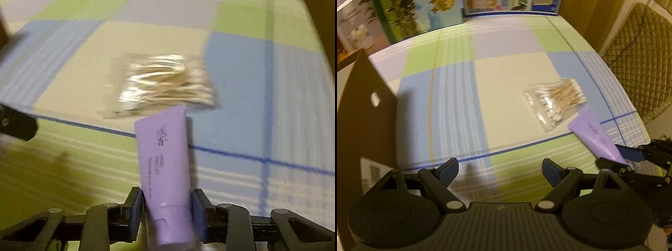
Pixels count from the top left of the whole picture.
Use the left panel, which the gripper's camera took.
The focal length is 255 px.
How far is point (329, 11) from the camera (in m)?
0.462
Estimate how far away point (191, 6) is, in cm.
34.0
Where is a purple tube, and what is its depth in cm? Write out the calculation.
Position in the image: (163, 166)
Opposite edges: (140, 182), (190, 177)
Size in the image = √((190 − 140)² + (182 − 177)²) = 50 px
Real size ≈ 2.8 cm
Depth = focal length × real size / size in the image = 255 × 2.8 / 50 = 14.3 cm
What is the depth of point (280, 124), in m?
0.209
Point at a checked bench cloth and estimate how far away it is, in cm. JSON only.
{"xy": [72, 57], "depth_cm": 27.4}
